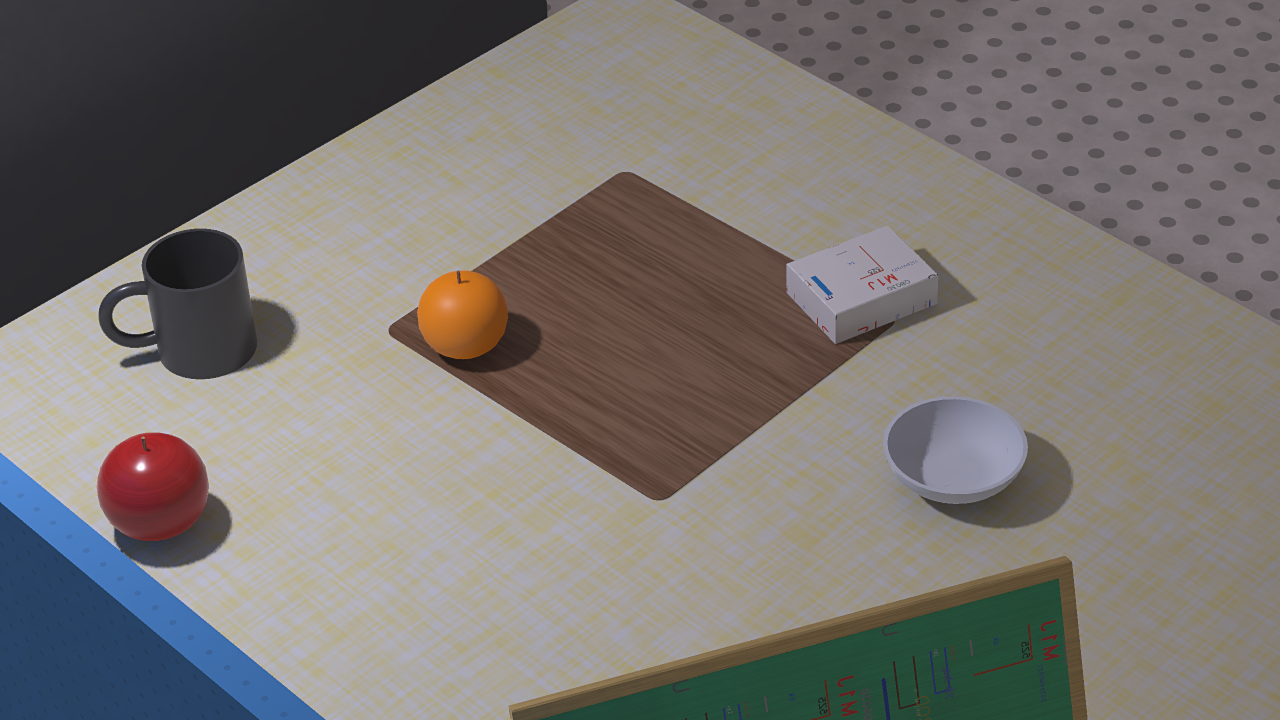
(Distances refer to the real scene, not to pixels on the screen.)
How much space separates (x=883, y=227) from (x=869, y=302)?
0.086 meters

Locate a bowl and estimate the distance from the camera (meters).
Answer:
(955, 449), 1.917 meters

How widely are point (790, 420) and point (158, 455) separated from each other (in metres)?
0.435

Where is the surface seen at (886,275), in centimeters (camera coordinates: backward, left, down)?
(-202.0, -17.8, -6.1)

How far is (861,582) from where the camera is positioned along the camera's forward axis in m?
1.830

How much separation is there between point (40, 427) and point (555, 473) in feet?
1.212

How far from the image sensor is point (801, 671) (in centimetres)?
153.4

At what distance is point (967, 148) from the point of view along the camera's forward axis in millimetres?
3283

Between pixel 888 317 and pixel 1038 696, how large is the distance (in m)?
0.491

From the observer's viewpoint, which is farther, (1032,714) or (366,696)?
(366,696)

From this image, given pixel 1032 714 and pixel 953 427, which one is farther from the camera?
pixel 953 427

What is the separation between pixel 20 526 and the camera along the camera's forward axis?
1.320 metres

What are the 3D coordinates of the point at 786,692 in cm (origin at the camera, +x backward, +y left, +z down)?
(-153.5, -8.0, 18.2)

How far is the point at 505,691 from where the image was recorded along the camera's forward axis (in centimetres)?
176.9

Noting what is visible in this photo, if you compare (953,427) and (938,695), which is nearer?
(938,695)

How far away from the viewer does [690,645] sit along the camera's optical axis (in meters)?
1.793

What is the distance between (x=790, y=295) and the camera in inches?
80.65

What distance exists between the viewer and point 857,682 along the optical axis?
5.073 feet

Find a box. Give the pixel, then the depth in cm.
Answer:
(862,284), 201.3 cm
